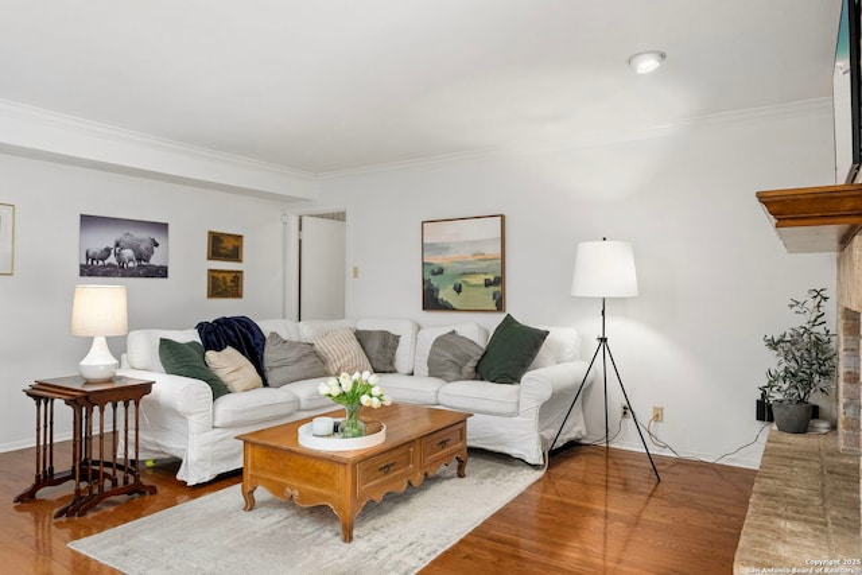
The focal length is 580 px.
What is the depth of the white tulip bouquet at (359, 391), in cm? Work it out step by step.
Endpoints: (318, 393), (385, 393)
Actual size ~ 34.1 cm
Apparent size = 385 - 318 = 67 px
Distance from the camera = focal length * actual size / apparent size = 580 * 34.1 / 67 = 295.2 cm
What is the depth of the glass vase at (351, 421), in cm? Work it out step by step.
Endpoints: (353, 404), (353, 437)
Actual size ~ 16.8 cm
Apparent size = 437 - 404 = 33 px
Distance from the camera = focal length * actual size / apparent size = 580 * 16.8 / 33 = 295.3 cm
